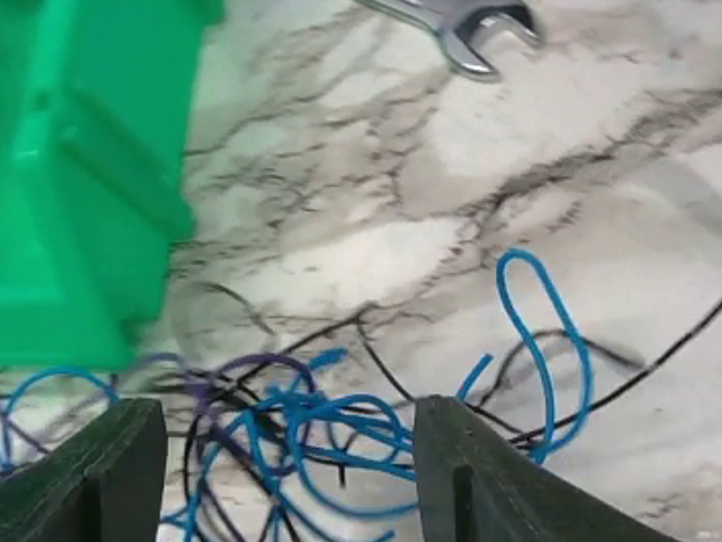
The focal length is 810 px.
Figure out whether point (156, 87) or point (462, 438) is nearer the camera.
Point (462, 438)
How far does the camera sit from point (83, 198)? [cm]
21.5 centimeters
Tell me the distance between the camera and point (720, 263). [cm]
21.5 centimeters
